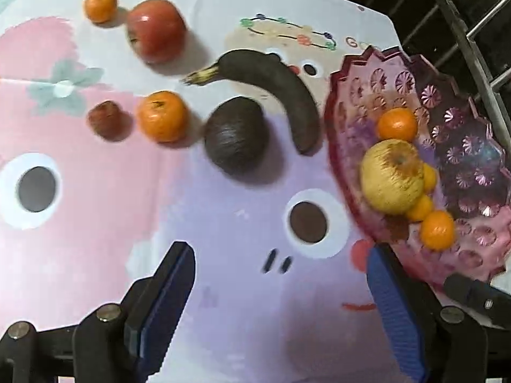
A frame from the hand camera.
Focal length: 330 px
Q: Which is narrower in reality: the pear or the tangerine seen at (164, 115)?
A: The tangerine
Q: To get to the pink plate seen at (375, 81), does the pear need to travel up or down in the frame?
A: Up
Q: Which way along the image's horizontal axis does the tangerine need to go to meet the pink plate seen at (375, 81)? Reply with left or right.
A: Right
